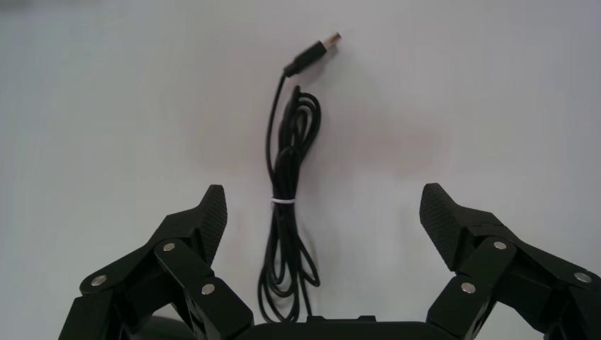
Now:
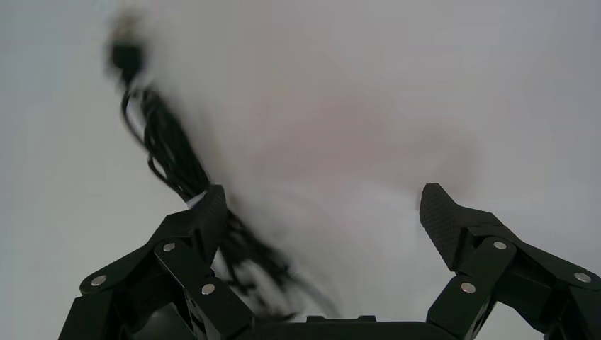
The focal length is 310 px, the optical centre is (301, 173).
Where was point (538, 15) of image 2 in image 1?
[447, 103]
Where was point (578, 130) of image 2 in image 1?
[479, 191]
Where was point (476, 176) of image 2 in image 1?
[404, 223]
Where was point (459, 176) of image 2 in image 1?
[391, 223]
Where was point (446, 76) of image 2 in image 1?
[381, 142]
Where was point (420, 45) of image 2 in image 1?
[360, 117]
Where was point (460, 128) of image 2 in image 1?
[391, 184]
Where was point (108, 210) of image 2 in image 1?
[80, 239]
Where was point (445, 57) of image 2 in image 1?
[379, 128]
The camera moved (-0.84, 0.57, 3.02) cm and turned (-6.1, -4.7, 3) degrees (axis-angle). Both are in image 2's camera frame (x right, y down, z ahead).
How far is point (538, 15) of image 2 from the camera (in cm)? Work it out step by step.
In image 1: (447, 103)
Lens distortion: small
Corrected for the turn = (447, 103) rotated by (6.1, 4.7, -3) degrees = (480, 54)
Parallax in x = 480 − 538 = -58 px
Pixels from centre = 480 − 301 = 179 px
Depth = (focal length × move right − pixels from centre × move ahead) ÷ parallax = (310 × (-0.84) − 179 × 3.02) ÷ (-58) = (-260.4 − 540.58) ÷ (-58) = -800.98 ÷ (-58) = 13.8 cm
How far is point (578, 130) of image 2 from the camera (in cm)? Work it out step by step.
In image 1: (479, 191)
Lens distortion: small
Corrected for the turn = (479, 191) rotated by (6.1, 4.7, -3) degrees = (515, 147)
Parallax in x = 515 − 578 = -63 px
Pixels from centre = 515 − 301 = 214 px
Depth = (focal length × move right − pixels from centre × move ahead) ÷ parallax = (310 × (-0.84) − 214 × 3.02) ÷ (-63) = (-260.4 − 646.28) ÷ (-63) = -906.68 ÷ (-63) = 14.4 cm
